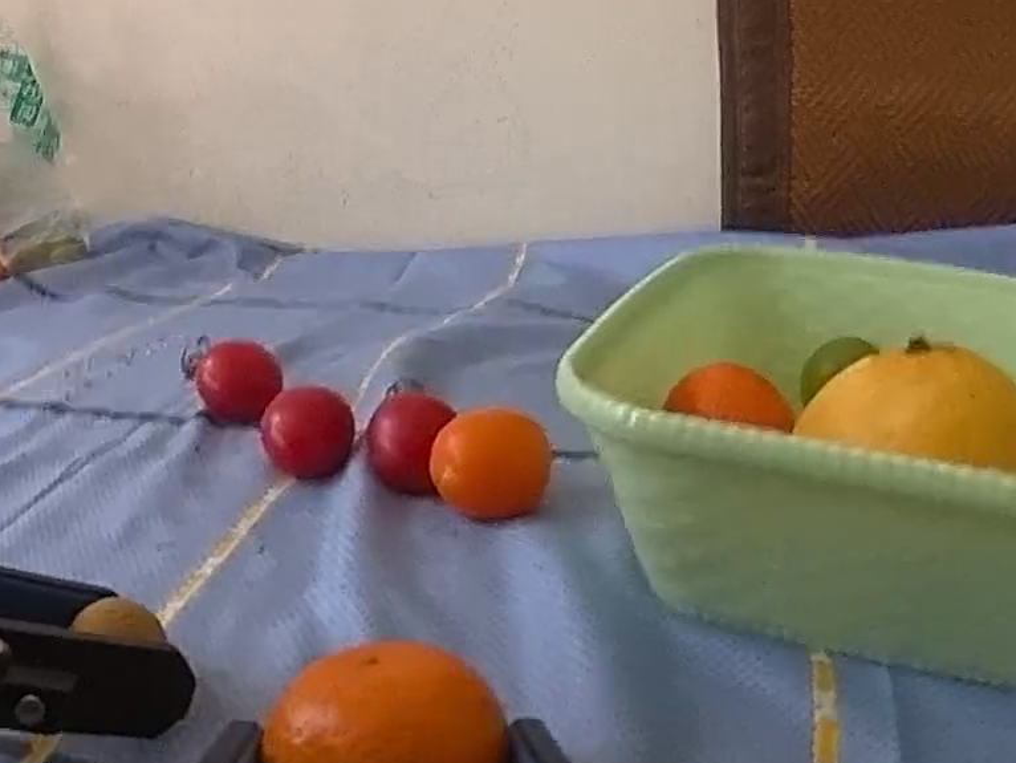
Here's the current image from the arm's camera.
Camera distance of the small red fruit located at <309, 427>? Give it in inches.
Estimated at 11.3 inches.
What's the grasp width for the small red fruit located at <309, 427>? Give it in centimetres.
The small red fruit located at <309, 427>: about 2.8 centimetres.
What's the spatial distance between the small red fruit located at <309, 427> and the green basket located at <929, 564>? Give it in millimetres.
I get 177 millimetres.
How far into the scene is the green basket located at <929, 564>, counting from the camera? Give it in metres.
Roughly 0.166 metres from the viewpoint.
